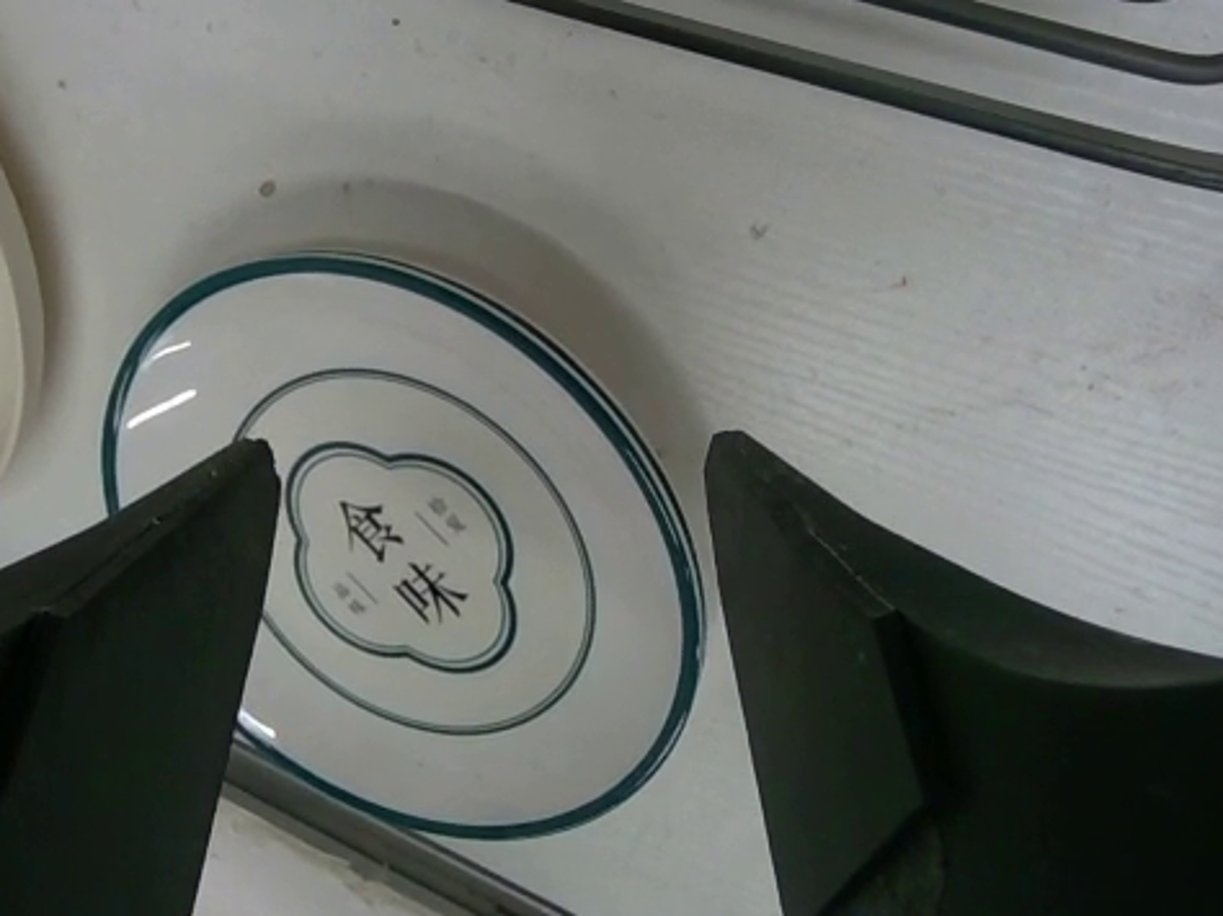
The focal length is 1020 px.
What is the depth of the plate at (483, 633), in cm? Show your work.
Actual size ≈ 17.3 cm
Opposite edges: (252, 263), (584, 819)
Apparent size = √((584 − 252)² + (819 − 263)²) = 648 px
Distance from the camera = focal length × actual size ÷ apparent size = 1020 × 17.3 ÷ 648 = 27.2 cm
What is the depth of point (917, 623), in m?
0.079
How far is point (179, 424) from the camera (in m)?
0.292
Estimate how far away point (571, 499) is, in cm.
25.7
